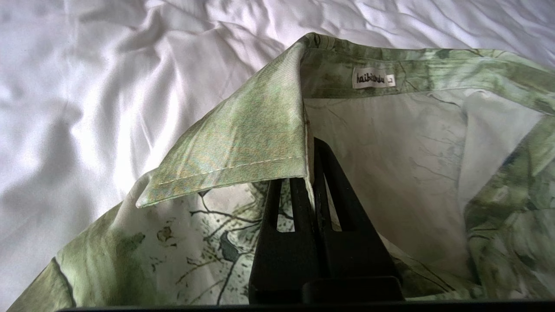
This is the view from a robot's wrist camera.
Operator: Farther one, pixel (195,208) or pixel (352,171)? Tell me briefly.
Robot: Pixel (352,171) is more distant.
Operator: Farther one, pixel (183,122) or pixel (214,58)? Tell me briefly.
Robot: Pixel (214,58) is more distant.
Operator: Please determine how far apart pixel (183,122) and pixel (352,171) are. Tell me briefly.
Robot: My estimate is 0.131 m.
Operator: does pixel (427,259) sit further than 0.29 m away from the lens
Robot: no
